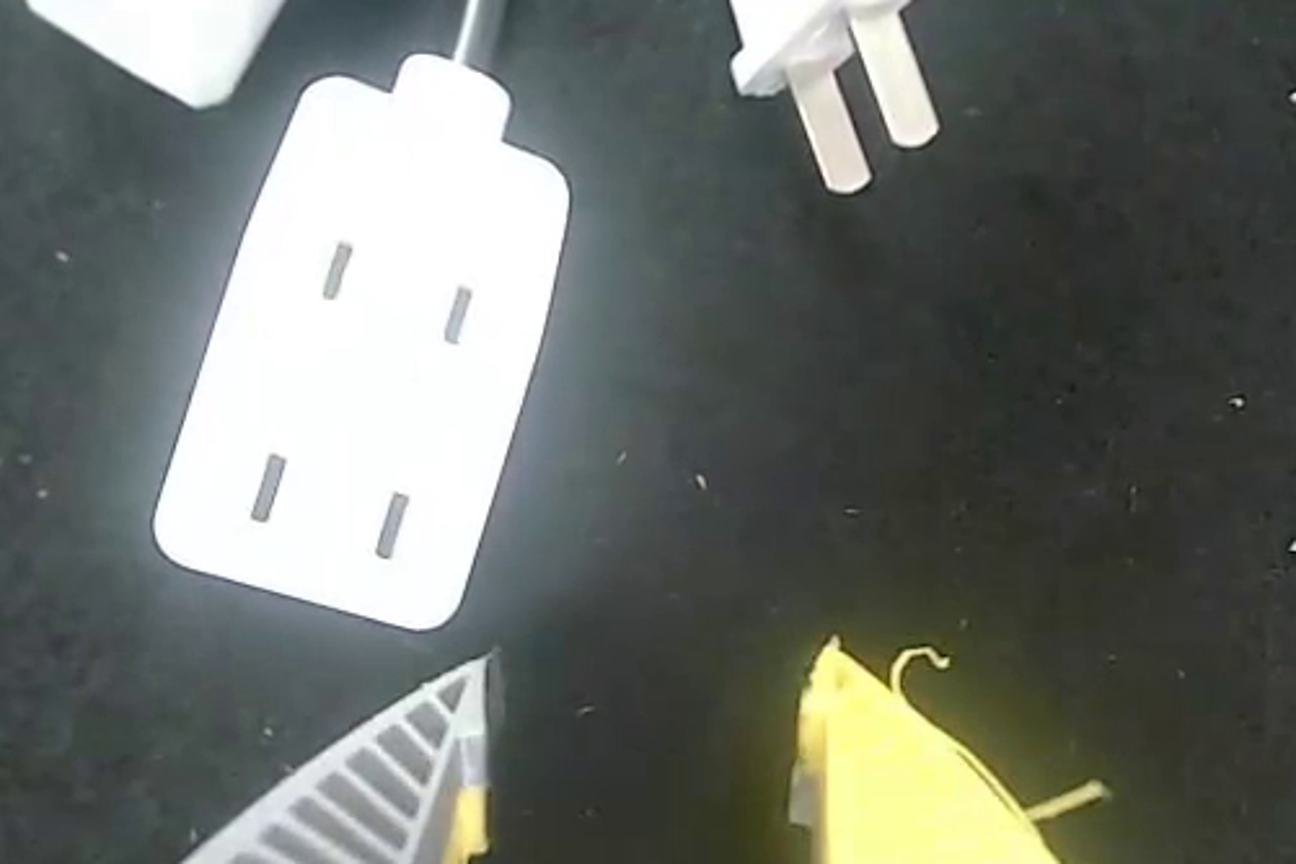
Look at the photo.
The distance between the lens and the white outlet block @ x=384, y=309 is 11.1 centimeters.
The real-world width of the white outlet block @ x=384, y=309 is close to 2.9 centimeters.
